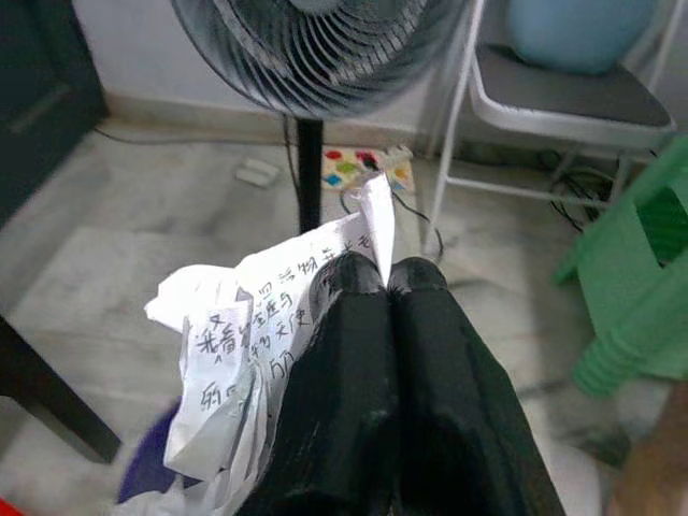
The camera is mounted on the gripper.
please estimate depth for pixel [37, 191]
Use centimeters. Measured from the camera, pixel [37, 191] is 109.3 cm away.
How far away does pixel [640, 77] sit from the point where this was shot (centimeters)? By my estimate, pixel [640, 77] is 96.3 cm from the camera.
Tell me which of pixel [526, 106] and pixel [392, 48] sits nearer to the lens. Of pixel [526, 106] and pixel [392, 48], the shallower in depth is pixel [392, 48].
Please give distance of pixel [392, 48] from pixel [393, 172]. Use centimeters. The real-world distance between pixel [392, 48] and pixel [393, 172] is approximately 83.8 cm.
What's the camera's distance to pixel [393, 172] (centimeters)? Seen from the camera, pixel [393, 172] lies at a depth of 124.6 cm.
